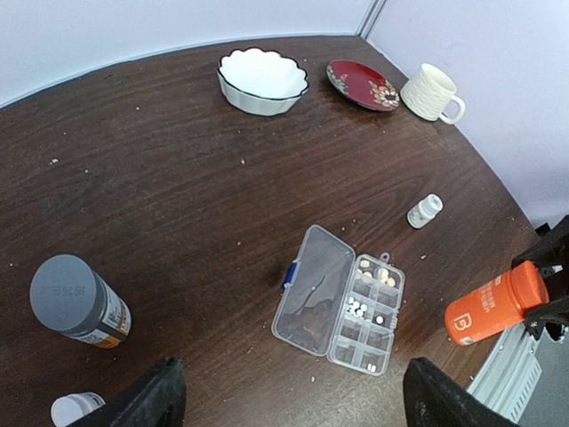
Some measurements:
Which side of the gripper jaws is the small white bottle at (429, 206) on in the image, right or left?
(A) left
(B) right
(B) right
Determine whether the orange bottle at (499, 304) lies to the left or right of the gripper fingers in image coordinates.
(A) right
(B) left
(A) right
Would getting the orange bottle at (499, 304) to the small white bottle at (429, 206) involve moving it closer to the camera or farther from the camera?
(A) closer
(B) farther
(B) farther
